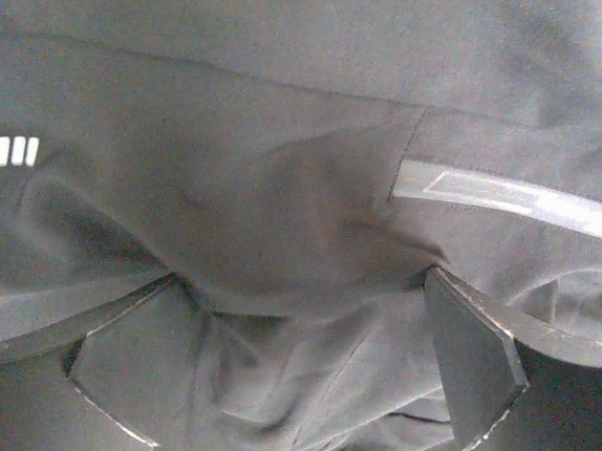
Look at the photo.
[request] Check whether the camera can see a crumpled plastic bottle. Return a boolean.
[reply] False
[request] How far away is the grey reflective strip at (522, 199) from the hand's fingertips (inches)? Roughly is fine.
[reply] 3
